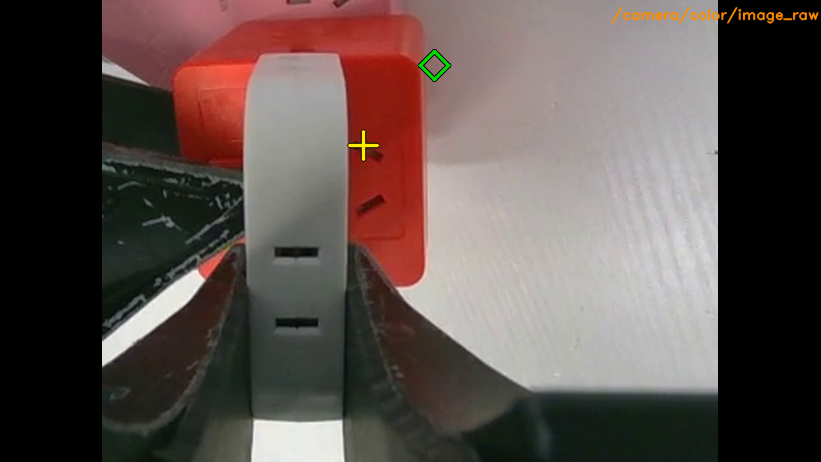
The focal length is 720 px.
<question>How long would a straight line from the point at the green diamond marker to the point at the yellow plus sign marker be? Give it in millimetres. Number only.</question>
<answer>81</answer>
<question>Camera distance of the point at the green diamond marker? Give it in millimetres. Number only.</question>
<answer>241</answer>
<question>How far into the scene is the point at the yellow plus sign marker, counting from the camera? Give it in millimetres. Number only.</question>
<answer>171</answer>
